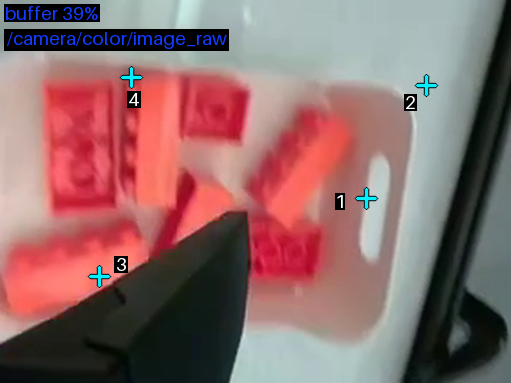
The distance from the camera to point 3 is 301 mm.
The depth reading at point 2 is 377 mm.
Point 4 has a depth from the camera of 282 mm.
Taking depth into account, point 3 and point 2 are 234 mm apart.
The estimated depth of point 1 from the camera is 326 mm.
